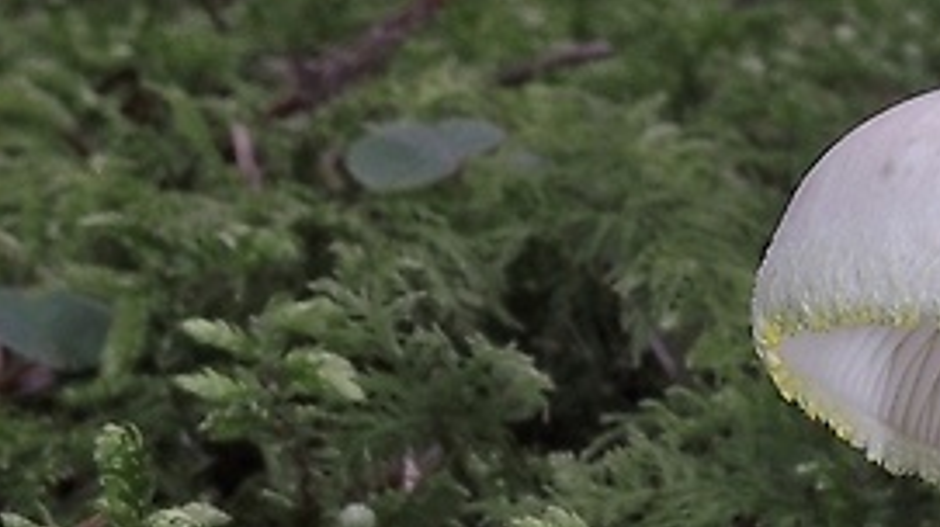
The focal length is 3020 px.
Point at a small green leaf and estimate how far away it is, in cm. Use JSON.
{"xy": [417, 154], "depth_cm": 30.1}
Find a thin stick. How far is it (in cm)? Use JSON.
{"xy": [362, 50], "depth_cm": 33.1}
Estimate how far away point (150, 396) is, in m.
0.28
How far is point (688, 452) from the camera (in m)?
0.28
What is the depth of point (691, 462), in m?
0.27
